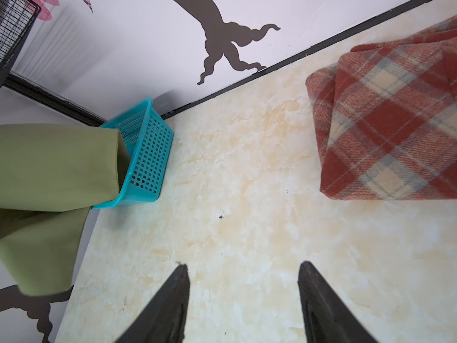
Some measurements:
Euclidean distance to the plaid from fingertips: 27.2 cm
sideways offset of the cloth at (39, 172) from fingertips: Left 33.2 cm
the cloth at (39, 172) distance from viewpoint: 33.3 cm
